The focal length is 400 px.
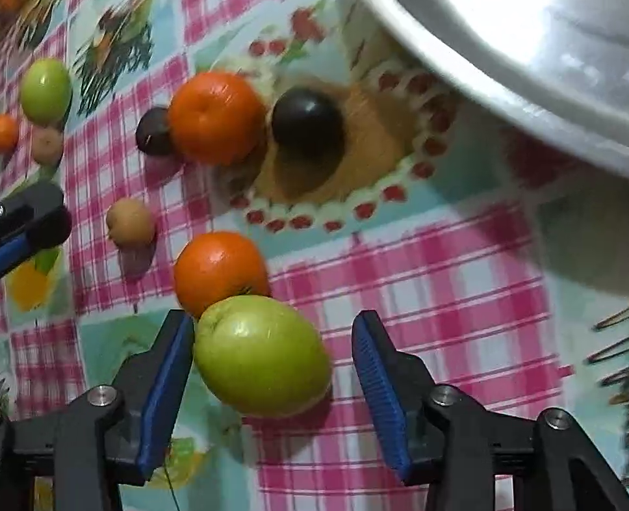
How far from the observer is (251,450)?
15.7cm

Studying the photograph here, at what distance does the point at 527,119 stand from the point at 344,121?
7.6 centimetres

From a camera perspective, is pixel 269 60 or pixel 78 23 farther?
pixel 78 23

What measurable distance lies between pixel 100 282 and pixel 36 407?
0.469ft

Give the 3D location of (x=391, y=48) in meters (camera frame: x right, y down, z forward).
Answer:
(0.032, -0.081, 0.141)

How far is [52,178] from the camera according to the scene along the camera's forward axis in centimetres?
23.6

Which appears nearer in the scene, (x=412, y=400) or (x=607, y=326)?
(x=412, y=400)

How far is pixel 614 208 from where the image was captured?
10.6 cm

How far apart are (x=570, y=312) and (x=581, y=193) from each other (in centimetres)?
3.9

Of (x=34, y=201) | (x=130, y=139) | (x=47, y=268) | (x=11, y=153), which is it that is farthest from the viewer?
(x=11, y=153)

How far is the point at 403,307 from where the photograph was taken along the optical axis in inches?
5.40

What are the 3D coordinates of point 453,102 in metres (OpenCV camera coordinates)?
(0.052, -0.054, 0.131)

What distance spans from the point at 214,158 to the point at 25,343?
24.0 centimetres

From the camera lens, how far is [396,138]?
0.462ft

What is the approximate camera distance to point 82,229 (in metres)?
0.216

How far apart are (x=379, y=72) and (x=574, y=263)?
10.1cm

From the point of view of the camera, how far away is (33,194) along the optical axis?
0.152 m

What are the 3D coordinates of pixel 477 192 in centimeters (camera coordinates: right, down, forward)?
(5.7, -2.1, 12.9)

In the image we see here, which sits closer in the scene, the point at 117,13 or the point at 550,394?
the point at 550,394

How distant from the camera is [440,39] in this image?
0.104 m

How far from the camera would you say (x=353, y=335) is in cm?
12.1

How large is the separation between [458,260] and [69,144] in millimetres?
249

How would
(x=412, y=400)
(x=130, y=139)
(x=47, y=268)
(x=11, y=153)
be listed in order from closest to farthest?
(x=412, y=400), (x=130, y=139), (x=47, y=268), (x=11, y=153)
